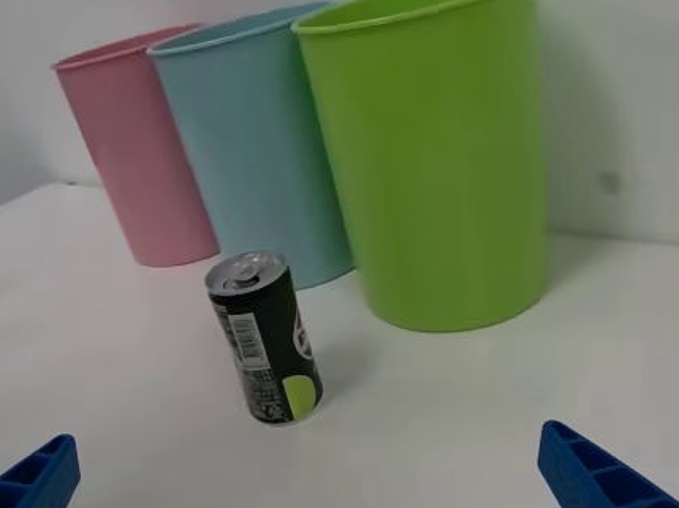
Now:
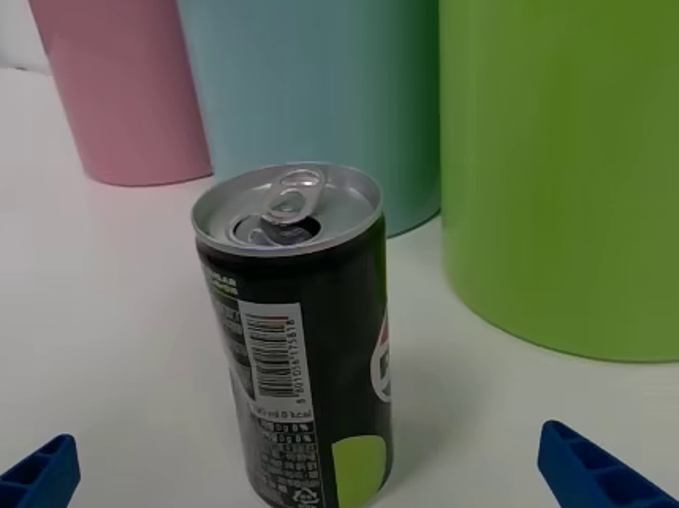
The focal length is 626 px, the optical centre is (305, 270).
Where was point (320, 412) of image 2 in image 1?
[273, 363]
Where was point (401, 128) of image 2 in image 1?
[326, 214]
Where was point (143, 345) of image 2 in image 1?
[188, 359]
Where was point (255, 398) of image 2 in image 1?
[242, 360]
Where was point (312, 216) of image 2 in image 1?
[257, 274]
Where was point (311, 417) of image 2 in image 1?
[268, 366]
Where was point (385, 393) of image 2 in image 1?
[306, 354]
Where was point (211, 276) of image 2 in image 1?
[215, 307]
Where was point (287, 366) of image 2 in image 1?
[253, 342]
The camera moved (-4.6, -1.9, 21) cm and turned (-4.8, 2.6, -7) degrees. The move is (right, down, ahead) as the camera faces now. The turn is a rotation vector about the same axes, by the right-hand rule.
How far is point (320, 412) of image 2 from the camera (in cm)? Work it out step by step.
In image 1: (273, 363)
Lens distortion: small
Without the rotation = (273, 363) rotated by (4.8, -2.6, 7) degrees = (237, 304)
Shift in y = 304 - 412 = -108 px
Pixels from centre = 304 - 270 = 34 px
Depth = (focal length * move down - pixels from centre * move ahead) / shift = (626 * (-1.9) - 34 * 21) / (-108) = (-1189.4 - 714) / (-108) = -1903.4 / (-108) = 17.6 cm
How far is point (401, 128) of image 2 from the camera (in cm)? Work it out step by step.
In image 1: (326, 214)
Lens distortion: small
Without the rotation = (326, 214) rotated by (4.8, -2.6, 7) degrees = (308, 162)
Shift in x = 308 - 401 = -93 px
Pixels from centre = 308 - 305 = 3 px
Depth = (focal length * move right - pixels from centre * move ahead) / shift = (626 * (-4.6) - 3 * 21) / (-93) = (-2879.6 - 63) / (-93) = -2942.6 / (-93) = 31.6 cm
